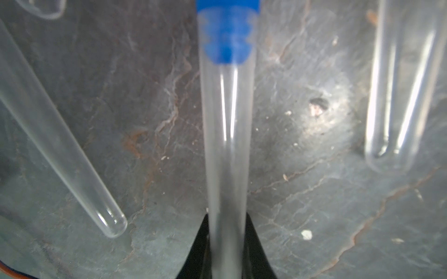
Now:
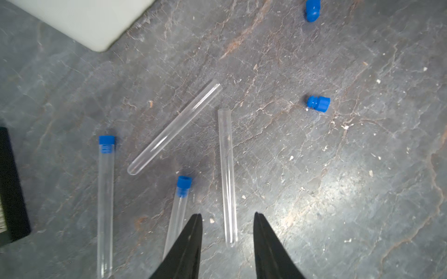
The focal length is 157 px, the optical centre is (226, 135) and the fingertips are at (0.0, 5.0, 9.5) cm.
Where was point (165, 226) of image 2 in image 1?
[194, 142]
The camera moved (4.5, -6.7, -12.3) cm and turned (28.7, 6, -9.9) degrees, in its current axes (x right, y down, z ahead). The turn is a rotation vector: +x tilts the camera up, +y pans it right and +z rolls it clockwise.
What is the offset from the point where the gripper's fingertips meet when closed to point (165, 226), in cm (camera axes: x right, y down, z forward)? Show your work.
In image 1: (194, 142)
Lens distortion: small
Corrected for the turn = (194, 142) rotated by (-28.7, -6, 9.9) degrees = (161, 223)
Parallax in x = 161 - 165 = -4 px, too small to triangulate
Depth by eye ~ 19.0 cm
Right of the camera ~ -7.3 cm
Down from the camera ~ 10.4 cm
Offset = (right, down, depth) - fingertips = (-7.3, 10.4, 19.0) - (0.0, 5.0, 9.5) = (-7.3, 5.4, 9.5) cm
Would closing now pinch that exact spot? no
